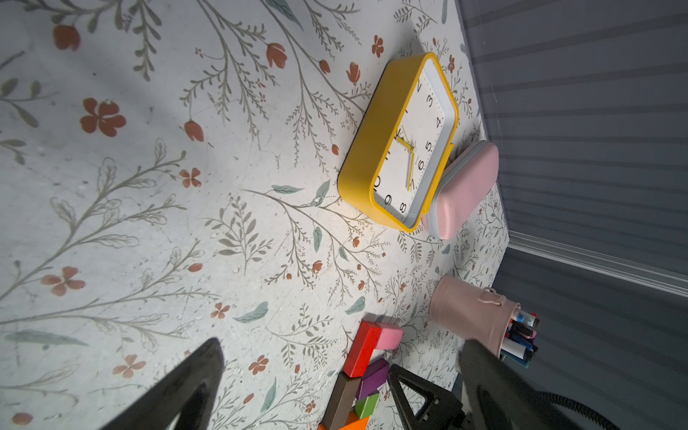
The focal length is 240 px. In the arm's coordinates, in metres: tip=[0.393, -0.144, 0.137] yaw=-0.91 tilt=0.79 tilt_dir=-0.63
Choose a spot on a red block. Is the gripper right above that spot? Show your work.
Red block: at (369, 333)
Spot straight below the gripper: (233, 257)
Gap right in the picture ≈ 0.139 m
Gap up in the picture ≈ -0.133 m
Picture right, in the arm's axes = (cos(yaw), sin(yaw)) = (cos(-0.91), sin(-0.91)) = (0.614, -0.790)
Picture up, in the arm's axes = (-sin(yaw), cos(yaw)) = (0.790, 0.614)
Move = gap right · picture right + gap up · picture up = 0.139 · (0.614, -0.790) + (-0.133) · (0.790, 0.614) = (-0.020, -0.191) m
Goal = tip + move = (0.393, -0.144) + (-0.020, -0.191) = (0.373, -0.335) m
Length of the move = √((-0.020)² + (-0.191)²) = 0.192 m
Lined up (within 0.02 m)? 0.192 ≥ 0.02, so no
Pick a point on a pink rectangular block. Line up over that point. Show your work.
Pink rectangular block: at (392, 332)
Spot straight below the gripper: (233, 257)
Gap right in the picture ≈ 0.185 m
Gap up in the picture ≈ -0.156 m
Picture right, in the arm's axes = (cos(yaw), sin(yaw)) = (cos(-0.91), sin(-0.91)) = (0.614, -0.790)
Picture up, in the arm's axes = (-sin(yaw), cos(yaw)) = (0.790, 0.614)
Move = gap right · picture right + gap up · picture up = 0.185 · (0.614, -0.790) + (-0.156) · (0.790, 0.614) = (-0.010, -0.242) m
Goal = tip + move = (0.393, -0.144) + (-0.010, -0.242) = (0.383, -0.386) m
Length of the move = √((-0.010)² + (-0.242)²) = 0.242 m
Lined up before the move (within 0.02 m)? 0.242 ≥ 0.02, so no
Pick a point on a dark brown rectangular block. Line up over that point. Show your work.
Dark brown rectangular block: at (342, 397)
Spot straight below the gripper: (233, 257)
Gap right in the picture ≈ 0.097 m
Gap up in the picture ≈ -0.195 m
Picture right, in the arm's axes = (cos(yaw), sin(yaw)) = (cos(-0.91), sin(-0.91)) = (0.614, -0.790)
Picture up, in the arm's axes = (-sin(yaw), cos(yaw)) = (0.790, 0.614)
Move = gap right · picture right + gap up · picture up = 0.097 · (0.614, -0.790) + (-0.195) · (0.790, 0.614) = (-0.094, -0.196) m
Goal = tip + move = (0.393, -0.144) + (-0.094, -0.196) = (0.299, -0.340) m
Length of the move = √((-0.094)² + (-0.196)²) = 0.217 m
Lined up before the move (within 0.02 m)? 0.217 ≥ 0.02, so no
